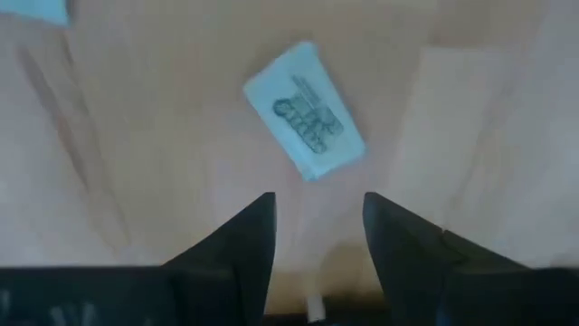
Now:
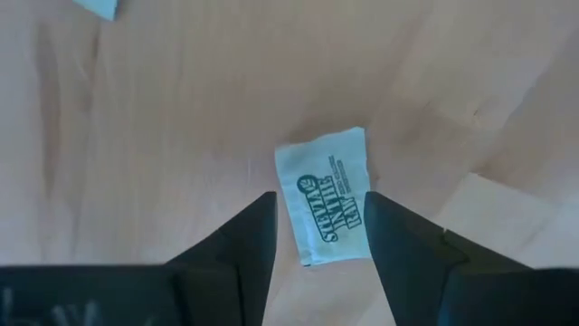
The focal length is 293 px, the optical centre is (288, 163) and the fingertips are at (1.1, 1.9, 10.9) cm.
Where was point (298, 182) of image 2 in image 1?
[274, 108]
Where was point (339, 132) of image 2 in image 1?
[290, 52]
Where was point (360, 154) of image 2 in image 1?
[316, 65]
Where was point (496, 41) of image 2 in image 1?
out of view
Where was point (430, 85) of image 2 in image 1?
out of view
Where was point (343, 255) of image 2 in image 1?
[337, 161]
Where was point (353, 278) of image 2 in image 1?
[350, 182]
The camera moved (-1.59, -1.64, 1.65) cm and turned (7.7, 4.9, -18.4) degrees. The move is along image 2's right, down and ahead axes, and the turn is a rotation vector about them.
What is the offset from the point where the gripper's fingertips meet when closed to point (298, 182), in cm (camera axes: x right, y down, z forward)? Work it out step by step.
Match in image 1: (274, 108)
Lens distortion: small
With the camera's turn undone = (274, 108) rotated by (-7.7, -4.9, 18.4) degrees = (261, 142)
Shift in y = 142 - 182 = -40 px
Pixels from centre = 142 - 163 = -21 px
Depth = (focal length * move down - pixels from centre * move ahead) / shift = (293 * (-1.64) - (-21) * 1.65) / (-40) = (-480.52 - (-34.65)) / (-40) = -445.87 / (-40) = 11.1 cm
Right of the camera = (x - centre x) * depth / focal length = (298 - 288) * 11.1 / 293 = 0.4 cm
Down from the camera = (y - centre y) * depth / focal length = (182 - 163) * 11.1 / 293 = 0.7 cm
Offset = (right, down, depth) - fingertips = (0.4, 0.7, 11.1) - (1.1, 1.9, 10.9) = (-0.7, -1.2, 0.2) cm
Between the fingers? maybe
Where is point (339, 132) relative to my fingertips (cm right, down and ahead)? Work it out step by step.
Match in image 1: (290, 52)
Lens distortion: small
With the camera's turn undone = (290, 52) rotated by (-7.7, -4.9, 18.4) degrees = (293, 97)
Shift in x = 293 - 339 = -46 px
Pixels from centre = 293 - 288 = 5 px
Depth = (focal length * move right - pixels from centre * move ahead) / shift = (293 * (-1.59) - 5 * 1.65) / (-46) = (-465.87 - 8.25) / (-46) = -474.12 / (-46) = 10.3 cm
Right of the camera = (x - centre x) * depth / focal length = (339 - 288) * 10.3 / 293 = 1.8 cm
Down from the camera = (y - centre y) * depth / focal length = (132 - 163) * 10.3 / 293 = -1.1 cm
Offset = (right, down, depth) - fingertips = (1.8, -1.1, 10.3) - (1.1, 1.9, 10.9) = (0.7, -3.0, -0.6) cm
Between the fingers? no
